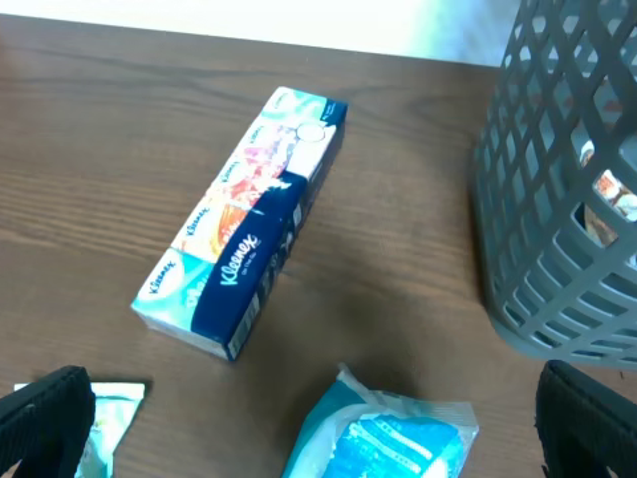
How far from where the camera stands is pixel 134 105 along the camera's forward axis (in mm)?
484

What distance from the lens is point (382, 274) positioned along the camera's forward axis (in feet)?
1.242

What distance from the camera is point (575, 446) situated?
2.76 inches

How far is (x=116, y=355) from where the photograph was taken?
32.3 cm

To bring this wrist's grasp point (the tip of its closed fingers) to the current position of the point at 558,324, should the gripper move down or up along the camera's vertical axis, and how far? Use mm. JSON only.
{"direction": "down", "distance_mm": 21}

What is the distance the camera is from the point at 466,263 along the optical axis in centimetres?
39.0

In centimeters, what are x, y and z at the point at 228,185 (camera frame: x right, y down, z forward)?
(-7.4, -4.4, 35.2)

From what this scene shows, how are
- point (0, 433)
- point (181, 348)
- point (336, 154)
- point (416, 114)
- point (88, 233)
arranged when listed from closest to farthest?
point (0, 433)
point (181, 348)
point (88, 233)
point (336, 154)
point (416, 114)

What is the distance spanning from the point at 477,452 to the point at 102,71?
561 millimetres

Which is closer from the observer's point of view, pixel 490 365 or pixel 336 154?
pixel 490 365

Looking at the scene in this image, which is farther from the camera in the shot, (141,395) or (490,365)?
(490,365)

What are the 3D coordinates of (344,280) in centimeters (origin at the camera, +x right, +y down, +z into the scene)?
(2.2, 3.6, 37.3)

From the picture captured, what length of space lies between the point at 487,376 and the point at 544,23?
0.807 ft

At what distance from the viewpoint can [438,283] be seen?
14.84 inches

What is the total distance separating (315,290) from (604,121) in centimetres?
23.5

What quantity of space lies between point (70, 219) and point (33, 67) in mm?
263

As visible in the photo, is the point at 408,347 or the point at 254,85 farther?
the point at 254,85

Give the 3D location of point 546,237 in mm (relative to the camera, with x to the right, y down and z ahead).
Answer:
(125, -1, 242)

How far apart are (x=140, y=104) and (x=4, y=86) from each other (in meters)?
0.171

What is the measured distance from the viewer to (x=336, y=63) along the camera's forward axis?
0.548 metres

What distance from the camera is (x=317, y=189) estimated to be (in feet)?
1.367

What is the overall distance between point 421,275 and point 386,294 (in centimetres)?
3.7

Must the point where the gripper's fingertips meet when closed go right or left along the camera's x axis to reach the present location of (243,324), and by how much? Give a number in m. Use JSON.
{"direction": "left", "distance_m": 0.048}

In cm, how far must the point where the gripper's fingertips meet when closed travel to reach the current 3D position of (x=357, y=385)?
22.5

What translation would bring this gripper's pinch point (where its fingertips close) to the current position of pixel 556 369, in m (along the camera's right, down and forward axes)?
(0.051, -0.009, -0.012)

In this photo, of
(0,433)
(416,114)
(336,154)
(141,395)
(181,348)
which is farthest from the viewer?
(416,114)

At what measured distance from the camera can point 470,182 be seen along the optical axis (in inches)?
17.55
